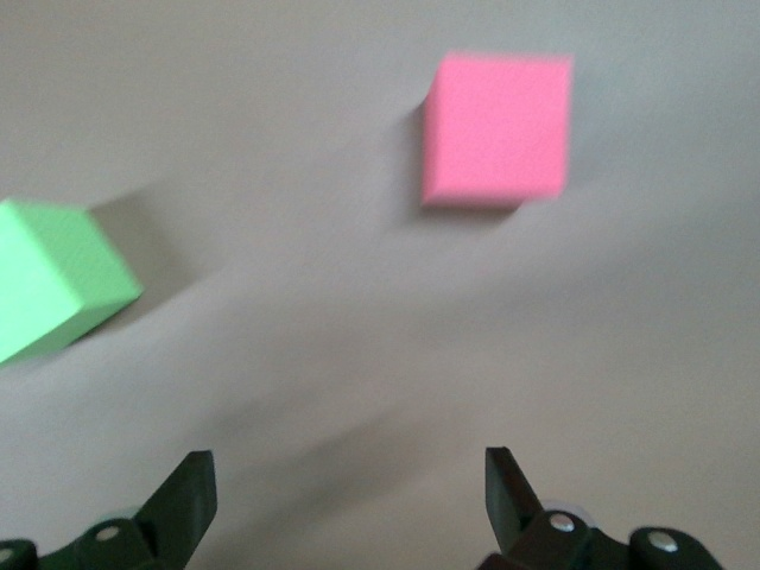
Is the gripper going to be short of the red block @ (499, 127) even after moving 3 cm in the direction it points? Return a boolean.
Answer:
true
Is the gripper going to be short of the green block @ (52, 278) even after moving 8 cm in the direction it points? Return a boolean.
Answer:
false
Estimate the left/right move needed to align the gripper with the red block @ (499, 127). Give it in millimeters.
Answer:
right: 65 mm
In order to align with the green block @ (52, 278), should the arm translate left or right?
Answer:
left
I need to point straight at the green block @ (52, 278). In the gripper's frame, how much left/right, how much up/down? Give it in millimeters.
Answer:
left: 146 mm, up: 57 mm
